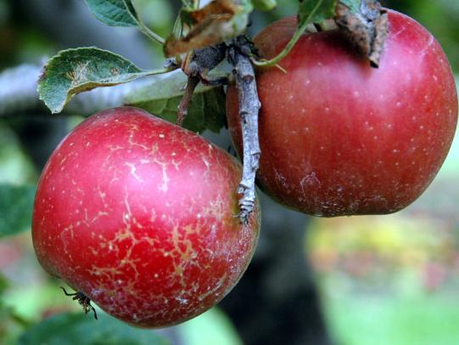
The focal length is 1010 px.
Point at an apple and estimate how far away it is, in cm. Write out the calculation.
Position in the image: (142, 217)
Endpoints: (53, 153), (232, 285)
Span in the image = sqrt((232 - 53)^2 + (285 - 153)^2) = 222 px
Real span ≈ 7.2 cm
Distance from the camera = focal length * real span / span in the image = 1010 * 7.2 / 222 = 32.8 cm
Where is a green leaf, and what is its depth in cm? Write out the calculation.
Position in the image: (84, 75)
Endpoints: (38, 85), (164, 70)
Span in the image = sqrt((164 - 38)^2 + (85 - 70)^2) = 127 px
Real span ≈ 4.2 cm
Distance from the camera = focal length * real span / span in the image = 1010 * 4.2 / 127 = 33.4 cm
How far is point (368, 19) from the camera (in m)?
0.318
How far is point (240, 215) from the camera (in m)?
0.329
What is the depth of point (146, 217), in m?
0.318
